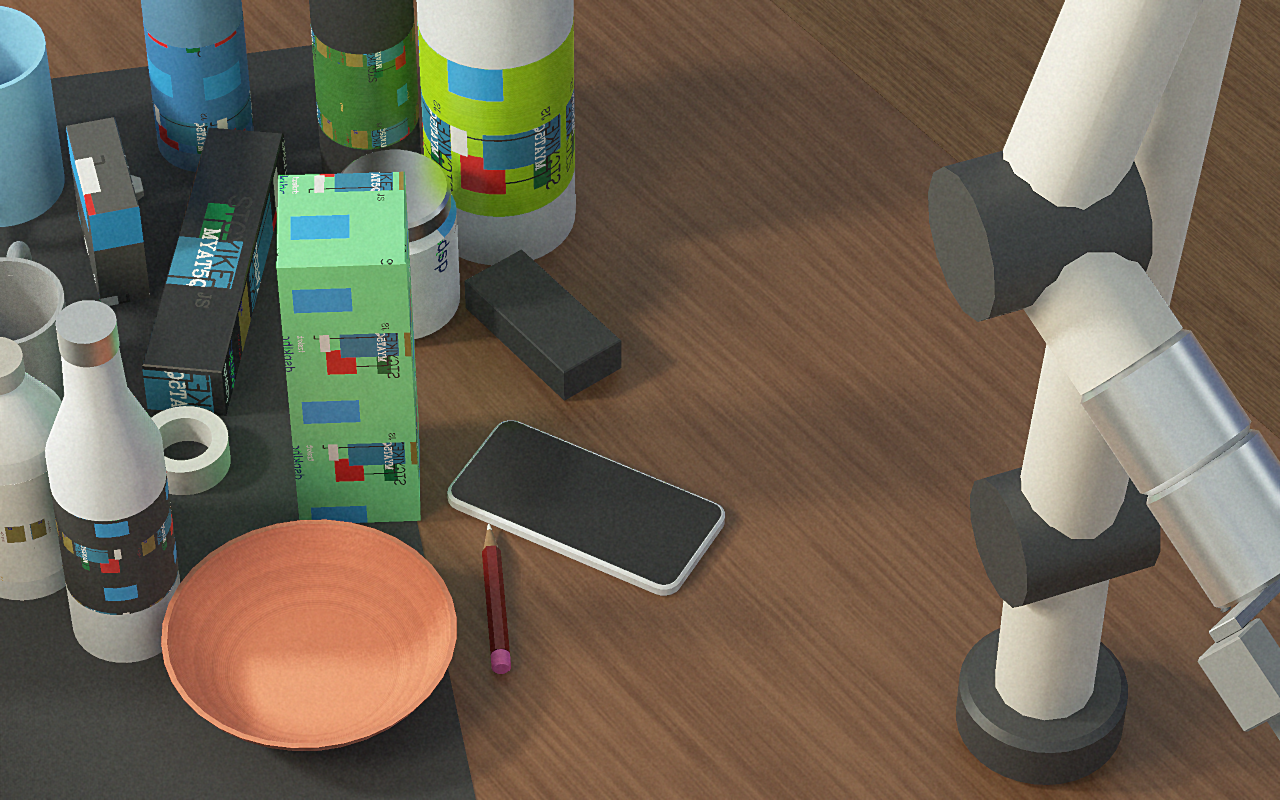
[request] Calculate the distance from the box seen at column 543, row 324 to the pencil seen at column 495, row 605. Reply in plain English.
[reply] Straight-line distance, the box seen at column 543, row 324 to the pencil seen at column 495, row 605: 0.20 meters.
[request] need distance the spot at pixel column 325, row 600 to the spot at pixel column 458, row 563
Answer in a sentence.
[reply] Measured in 3D, the distance from the spot at pixel column 325, row 600 to the spot at pixel column 458, row 563 is 0.08 meters.
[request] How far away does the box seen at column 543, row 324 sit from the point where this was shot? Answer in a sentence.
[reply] The distance from the camera to the box seen at column 543, row 324 is 2.22 meters.
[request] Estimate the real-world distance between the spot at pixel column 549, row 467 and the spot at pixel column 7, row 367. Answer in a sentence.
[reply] Between the spot at pixel column 549, row 467 and the spot at pixel column 7, row 367, the distance is 0.32 meters.
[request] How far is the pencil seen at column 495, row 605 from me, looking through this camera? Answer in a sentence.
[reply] The pencil seen at column 495, row 605 is at a depth of 2.10 meters.
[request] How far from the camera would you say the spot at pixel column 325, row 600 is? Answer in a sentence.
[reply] The spot at pixel column 325, row 600 sits 2.10 meters from the camera.
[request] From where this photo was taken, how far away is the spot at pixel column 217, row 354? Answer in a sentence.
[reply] Judging by eye, the spot at pixel column 217, row 354 is 2.19 meters from the camera.
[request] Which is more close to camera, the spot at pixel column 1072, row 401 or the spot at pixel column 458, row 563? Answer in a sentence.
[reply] Between the spot at pixel column 458, row 563 and the spot at pixel column 1072, row 401, the nearer to the camera turns out to be the spot at pixel column 1072, row 401.
